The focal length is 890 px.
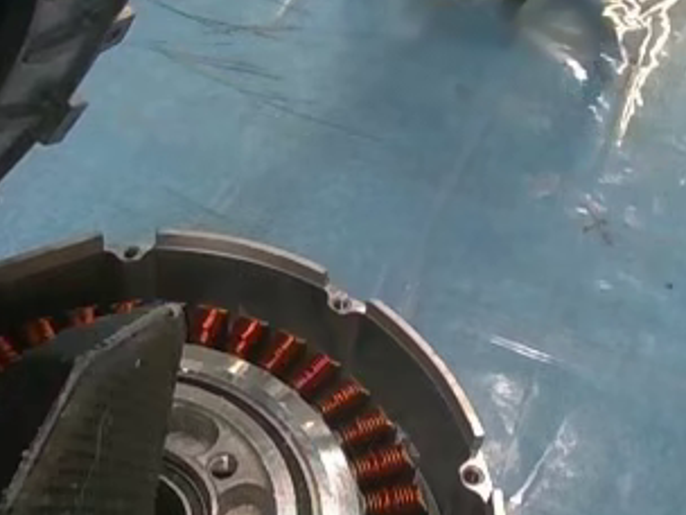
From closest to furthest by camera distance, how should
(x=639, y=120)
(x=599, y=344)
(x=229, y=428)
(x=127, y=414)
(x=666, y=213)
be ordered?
(x=127, y=414) → (x=229, y=428) → (x=599, y=344) → (x=666, y=213) → (x=639, y=120)

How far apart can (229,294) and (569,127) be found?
0.12 m

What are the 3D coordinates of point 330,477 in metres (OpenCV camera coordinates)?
(-0.002, 0.030, 0.120)

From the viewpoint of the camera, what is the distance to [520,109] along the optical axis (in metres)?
0.23

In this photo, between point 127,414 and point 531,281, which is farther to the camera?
point 531,281

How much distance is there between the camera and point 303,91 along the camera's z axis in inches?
9.10

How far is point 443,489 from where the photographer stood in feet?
0.40

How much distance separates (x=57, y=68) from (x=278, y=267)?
0.141 feet

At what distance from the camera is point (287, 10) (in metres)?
0.26

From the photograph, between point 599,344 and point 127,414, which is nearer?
point 127,414

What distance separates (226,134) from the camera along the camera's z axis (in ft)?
0.71

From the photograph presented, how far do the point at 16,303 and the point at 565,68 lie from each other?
0.17 m

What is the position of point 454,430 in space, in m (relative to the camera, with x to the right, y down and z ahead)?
(0.016, 0.024, 0.123)

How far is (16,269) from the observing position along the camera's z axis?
0.440 feet

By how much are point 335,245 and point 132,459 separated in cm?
10.4

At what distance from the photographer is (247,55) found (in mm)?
241

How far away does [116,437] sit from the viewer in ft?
0.28

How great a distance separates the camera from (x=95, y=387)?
8.0 cm

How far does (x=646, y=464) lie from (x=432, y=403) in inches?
2.12

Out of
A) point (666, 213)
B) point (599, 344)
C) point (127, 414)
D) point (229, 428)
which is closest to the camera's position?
point (127, 414)

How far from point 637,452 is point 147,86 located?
146 mm

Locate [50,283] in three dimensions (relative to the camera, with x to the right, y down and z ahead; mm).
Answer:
(-44, 4, 137)

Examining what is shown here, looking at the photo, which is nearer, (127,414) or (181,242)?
(127,414)
